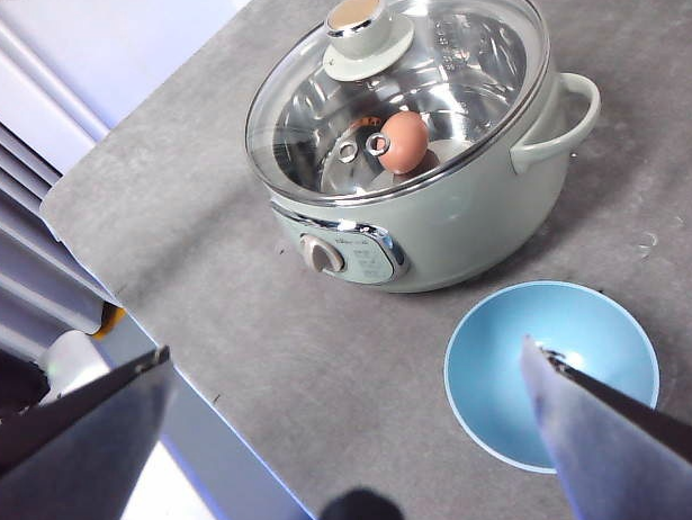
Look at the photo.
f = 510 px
[request] whether the egg at pixel 403,142 is farther from the viewer than the spot at pixel 582,516
Yes or no?
[reply] yes
[request] please estimate depth for the spot at pixel 550,370
Round it.
[reply] ~12 cm
[request] Judging from the image, how far is the egg at pixel 403,142 from the spot at pixel 370,130? Round it.
[reply] ~9 cm
[request] Estimate the camera's range to the spot at pixel 56,485. Round it.
[reply] ~8 cm
[request] In the actual world, the spot at pixel 550,370 is how far from the spot at pixel 201,370? Round it.
[reply] ~41 cm
